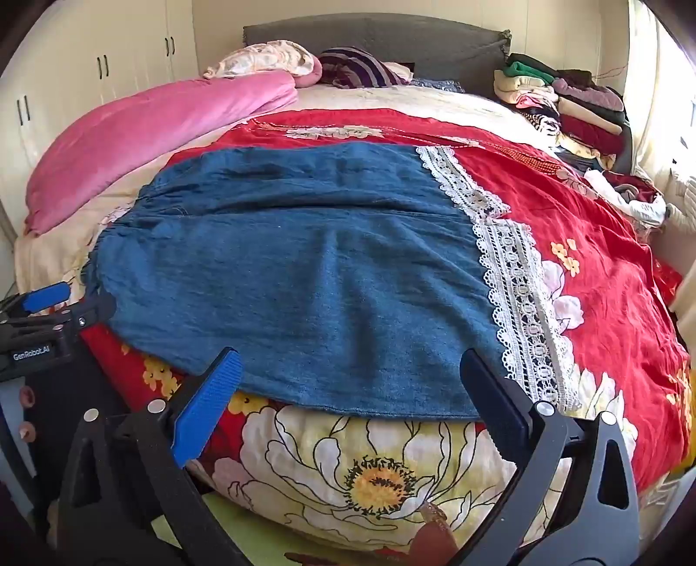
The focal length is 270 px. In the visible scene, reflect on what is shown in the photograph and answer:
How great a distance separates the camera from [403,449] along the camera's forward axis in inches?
5.23

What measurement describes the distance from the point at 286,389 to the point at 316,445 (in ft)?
0.130

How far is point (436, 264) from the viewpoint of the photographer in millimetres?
210

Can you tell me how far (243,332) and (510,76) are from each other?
77.82 inches

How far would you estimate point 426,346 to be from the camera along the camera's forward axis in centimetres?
16.7

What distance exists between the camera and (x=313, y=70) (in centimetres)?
117.4

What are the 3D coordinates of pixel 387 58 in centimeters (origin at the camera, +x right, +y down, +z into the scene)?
(29.2, -160.5, 145.5)

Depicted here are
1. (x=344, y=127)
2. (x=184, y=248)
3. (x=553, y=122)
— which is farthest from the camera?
(x=553, y=122)

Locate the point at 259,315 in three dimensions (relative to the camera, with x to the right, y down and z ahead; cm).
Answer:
(-6.4, 2.7, 18.7)

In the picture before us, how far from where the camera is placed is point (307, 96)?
3.290 feet

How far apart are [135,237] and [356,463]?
0.313 m

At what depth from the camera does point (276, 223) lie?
258 mm

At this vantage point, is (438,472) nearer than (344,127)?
Yes

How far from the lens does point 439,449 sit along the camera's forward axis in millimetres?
130

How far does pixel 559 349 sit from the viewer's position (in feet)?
0.499

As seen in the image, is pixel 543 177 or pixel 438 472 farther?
pixel 543 177

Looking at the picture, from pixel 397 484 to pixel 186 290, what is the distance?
216 millimetres

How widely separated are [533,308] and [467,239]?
89mm

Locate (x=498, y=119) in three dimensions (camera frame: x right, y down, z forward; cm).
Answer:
(61.0, -64.2, 81.7)

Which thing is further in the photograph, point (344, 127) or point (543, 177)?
point (344, 127)

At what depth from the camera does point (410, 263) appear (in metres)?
0.213

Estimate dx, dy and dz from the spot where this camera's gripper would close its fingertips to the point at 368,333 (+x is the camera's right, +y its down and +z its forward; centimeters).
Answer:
(1.3, 0.0, 4.6)

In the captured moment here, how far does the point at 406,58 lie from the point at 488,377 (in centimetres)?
214.1

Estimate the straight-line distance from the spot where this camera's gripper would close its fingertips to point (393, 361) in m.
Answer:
0.045

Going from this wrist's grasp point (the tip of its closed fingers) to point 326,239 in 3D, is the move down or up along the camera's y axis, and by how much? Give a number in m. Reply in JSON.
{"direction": "up", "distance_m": 0.070}

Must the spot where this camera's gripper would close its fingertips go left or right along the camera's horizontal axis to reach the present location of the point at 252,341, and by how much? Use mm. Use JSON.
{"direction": "left", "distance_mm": 67}

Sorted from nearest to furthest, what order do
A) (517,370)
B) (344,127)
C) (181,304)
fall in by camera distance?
(517,370) → (181,304) → (344,127)
